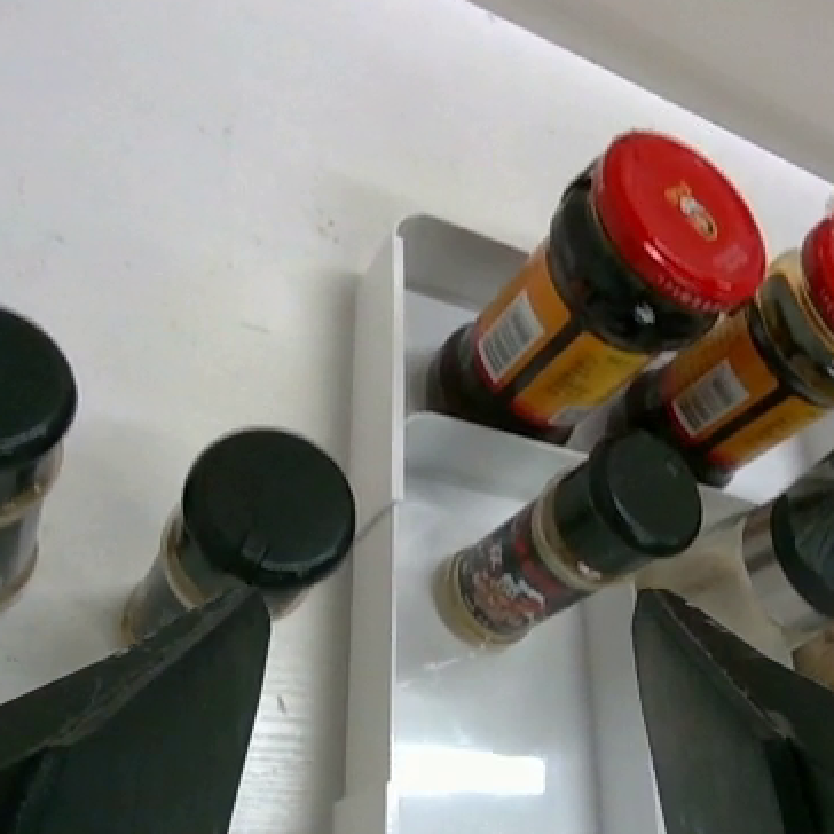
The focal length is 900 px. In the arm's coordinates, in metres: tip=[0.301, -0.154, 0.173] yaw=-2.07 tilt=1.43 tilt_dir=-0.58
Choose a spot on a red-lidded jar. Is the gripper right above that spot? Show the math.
Red-lidded jar: at (647, 255)
Going straight down, the gripper lands at: (199, 794)
Gap right in the image: about 0.074 m
Gap up in the image: about 0.137 m
Image right, in the arm's axes = (cos(yaw), sin(yaw)) = (cos(-2.07), sin(-2.07)) = (-0.479, -0.878)
Image up, in the arm's axes = (-sin(yaw), cos(yaw)) = (0.878, -0.479)
Move = gap right * image right + gap up * image up = 0.074 * (-0.479, -0.878) + 0.137 * (0.878, -0.479) = (0.085, -0.131) m
Goal = tip + move = (0.301, -0.154) + (0.085, -0.131) = (0.386, -0.285) m
Distance to move = sqrt(0.085^2 + (-0.131)^2) = 0.156 m
Lined up (within 0.02 m)? 0.156 >= 0.02, so no
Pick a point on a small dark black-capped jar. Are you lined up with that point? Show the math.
Small dark black-capped jar: at (622, 509)
Going straight down, the gripper lands at: (199, 794)
Gap right in the image: about 0.079 m
Gap up in the image: about 0.066 m
Image right, in the arm's axes = (cos(yaw), sin(yaw)) = (cos(-2.07), sin(-2.07)) = (-0.479, -0.878)
Image up, in the arm's axes = (-sin(yaw), cos(yaw)) = (0.878, -0.479)
Move = gap right * image right + gap up * image up = 0.079 * (-0.479, -0.878) + 0.066 * (0.878, -0.479) = (0.020, -0.101) m
Goal = tip + move = (0.301, -0.154) + (0.020, -0.101) = (0.321, -0.255) m
Distance to move = sqrt(0.020^2 + (-0.101)^2) = 0.103 m
Lined up (within 0.02 m)? 0.103 >= 0.02, so no
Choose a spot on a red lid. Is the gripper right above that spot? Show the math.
Red lid: at (679, 223)
Going straight down, the gripper lands at: (199, 794)
Gap right in the image: about 0.087 m
Gap up in the image: about 0.154 m
Image right, in the arm's axes = (cos(yaw), sin(yaw)) = (cos(-2.07), sin(-2.07)) = (-0.479, -0.878)
Image up, in the arm's axes = (-sin(yaw), cos(yaw)) = (0.878, -0.479)
Move = gap right * image right + gap up * image up = 0.087 * (-0.479, -0.878) + 0.154 * (0.878, -0.479) = (0.094, -0.150) m
Goal = tip + move = (0.301, -0.154) + (0.094, -0.150) = (0.395, -0.304) m
Distance to move = sqrt(0.094^2 + (-0.150)^2) = 0.177 m
Lined up (within 0.02 m)? 0.177 >= 0.02, so no
